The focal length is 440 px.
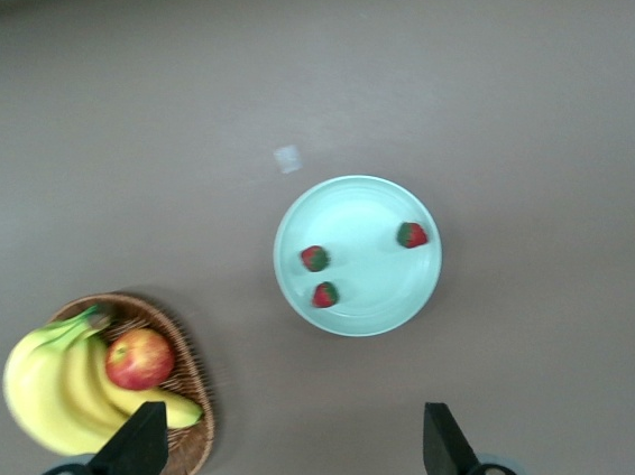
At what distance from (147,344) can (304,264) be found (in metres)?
0.208

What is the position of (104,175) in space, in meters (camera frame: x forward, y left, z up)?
(0.549, 0.267, 0.078)

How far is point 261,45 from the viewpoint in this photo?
0.518 metres

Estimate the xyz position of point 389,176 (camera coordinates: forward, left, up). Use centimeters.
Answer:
(53.0, -8.8, 7.4)

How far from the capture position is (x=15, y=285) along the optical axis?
576 millimetres

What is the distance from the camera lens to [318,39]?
514 mm

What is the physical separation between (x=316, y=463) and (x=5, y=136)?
0.588m

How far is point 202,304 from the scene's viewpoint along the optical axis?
56.4cm

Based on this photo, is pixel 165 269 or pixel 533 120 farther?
pixel 165 269

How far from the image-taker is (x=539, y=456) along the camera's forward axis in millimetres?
565

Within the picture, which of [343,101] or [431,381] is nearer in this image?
[343,101]

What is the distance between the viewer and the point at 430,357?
55.6cm

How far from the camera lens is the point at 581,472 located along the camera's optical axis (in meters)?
0.564

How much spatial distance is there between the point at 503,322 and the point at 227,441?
402 mm

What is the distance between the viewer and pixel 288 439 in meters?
0.583

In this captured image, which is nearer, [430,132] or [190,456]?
[430,132]

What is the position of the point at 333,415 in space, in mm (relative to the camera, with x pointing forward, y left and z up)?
(574, -22, -238)

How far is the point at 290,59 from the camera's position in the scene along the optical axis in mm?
518

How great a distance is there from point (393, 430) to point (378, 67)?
18.25 inches

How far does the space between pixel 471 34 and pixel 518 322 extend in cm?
35.4

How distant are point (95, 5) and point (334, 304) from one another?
0.461 meters
